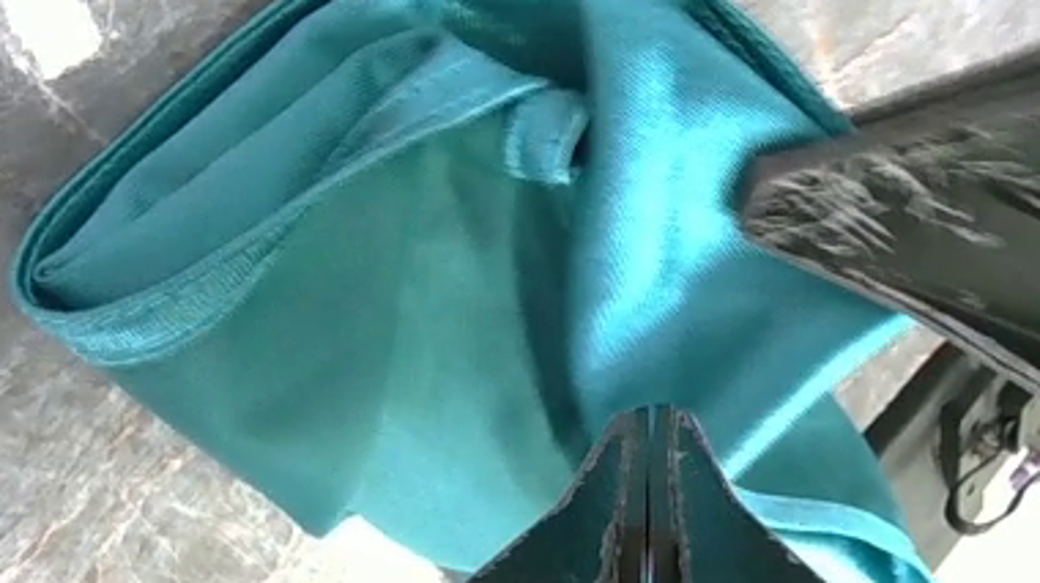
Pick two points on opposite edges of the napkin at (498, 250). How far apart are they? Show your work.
True span: about 11.2 cm
Edges: (54, 198), (855, 293)
Apparent span = sqrt((855 - 54)^2 + (293 - 198)^2) = 807 px
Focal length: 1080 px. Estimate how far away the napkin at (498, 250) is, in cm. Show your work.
Distance = focal length * true span / apparent span = 1080 * 11.2 / 807 = 15.0 cm
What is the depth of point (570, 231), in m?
0.165
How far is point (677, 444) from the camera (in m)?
0.130
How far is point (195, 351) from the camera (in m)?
0.144
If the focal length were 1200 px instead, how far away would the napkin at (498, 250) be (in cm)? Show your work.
Distance = focal length * true span / apparent span = 1200 * 11.2 / 807 = 16.7 cm
